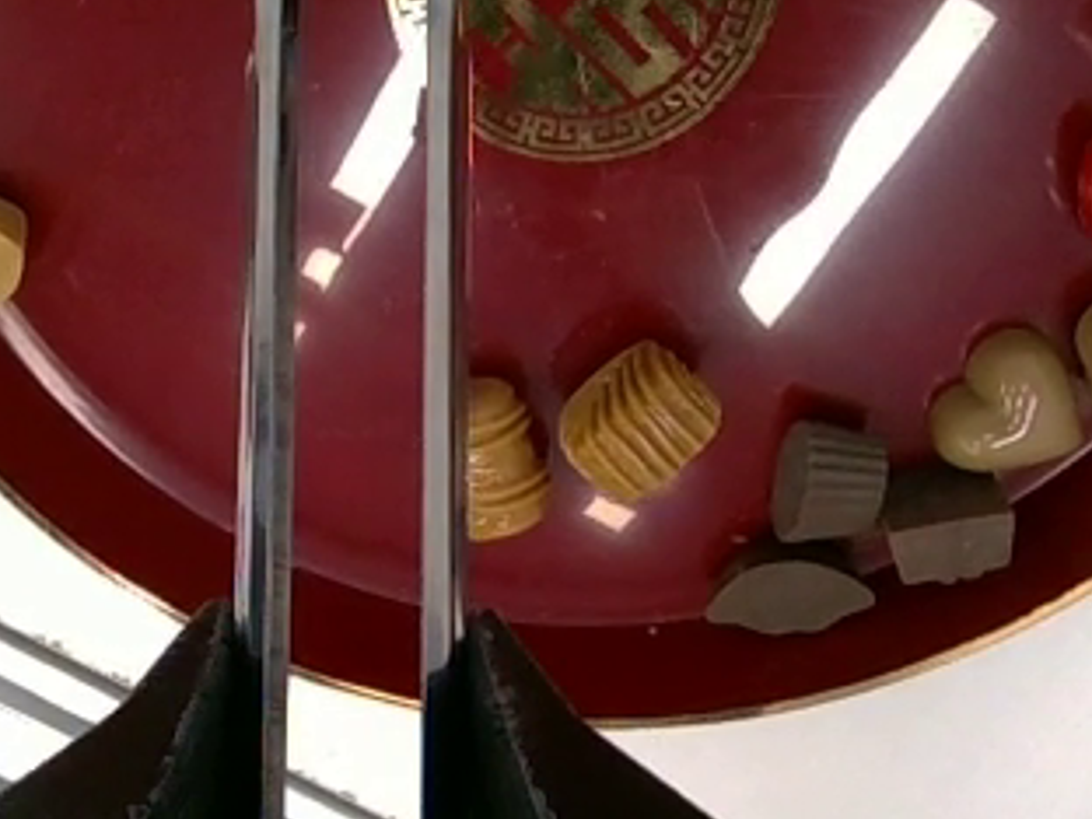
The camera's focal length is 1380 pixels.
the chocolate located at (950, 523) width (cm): 2.3
